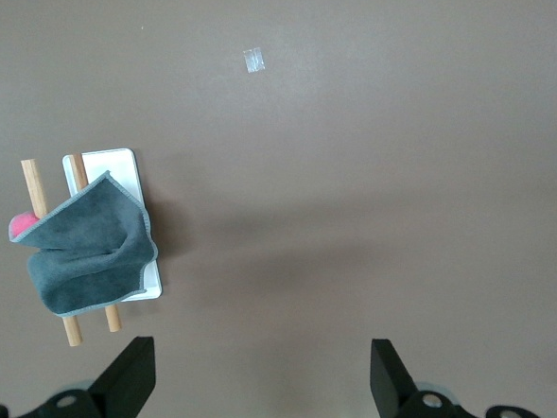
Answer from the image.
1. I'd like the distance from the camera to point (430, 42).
0.493 m
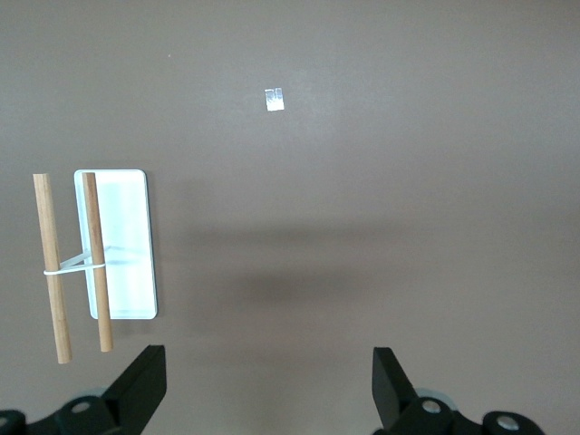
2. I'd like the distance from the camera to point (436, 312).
0.557 m
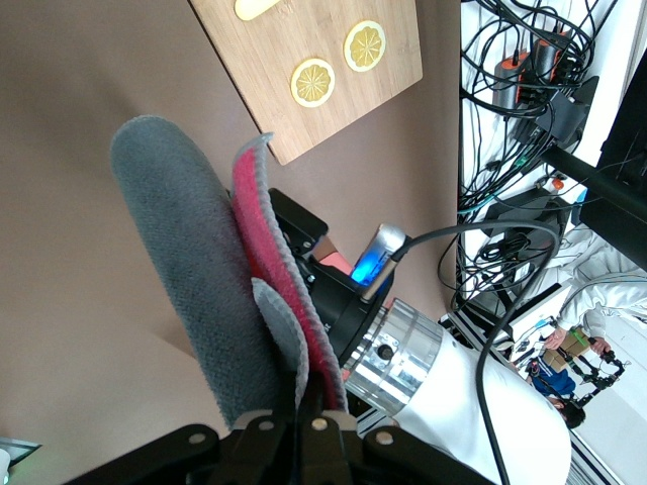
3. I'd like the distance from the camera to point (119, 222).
0.485 m
